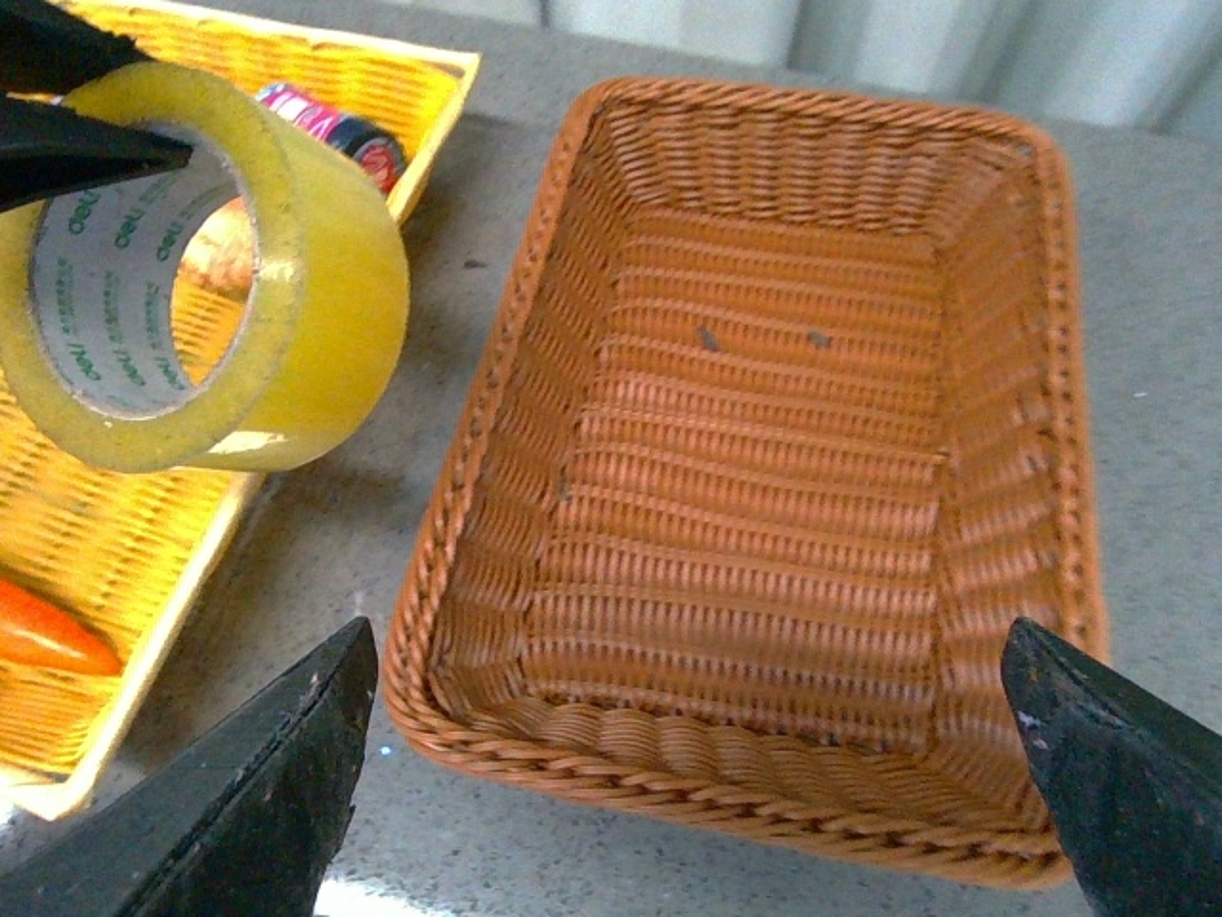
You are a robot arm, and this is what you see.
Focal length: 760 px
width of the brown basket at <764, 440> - 24.3 centimetres.
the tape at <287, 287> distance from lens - 18.8 centimetres.
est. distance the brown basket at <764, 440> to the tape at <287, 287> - 22.7 centimetres.
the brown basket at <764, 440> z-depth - 35.4 centimetres.
